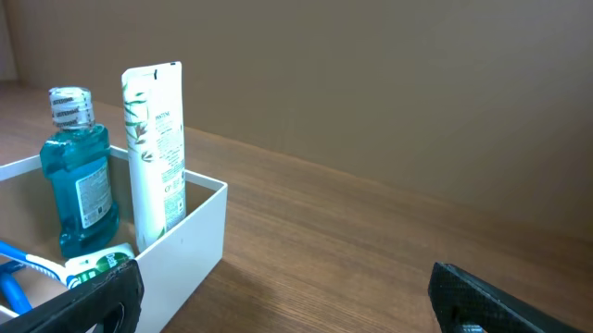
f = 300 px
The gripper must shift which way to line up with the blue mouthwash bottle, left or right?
left

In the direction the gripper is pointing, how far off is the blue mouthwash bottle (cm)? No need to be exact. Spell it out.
eighteen centimetres

